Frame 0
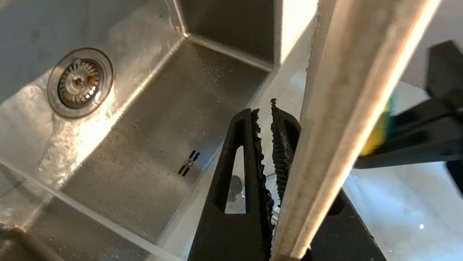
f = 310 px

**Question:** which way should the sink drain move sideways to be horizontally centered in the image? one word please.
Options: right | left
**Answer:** right

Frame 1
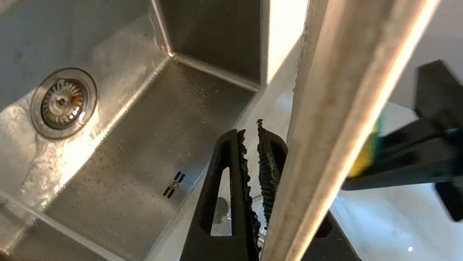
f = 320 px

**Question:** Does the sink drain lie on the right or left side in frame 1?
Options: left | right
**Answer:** left

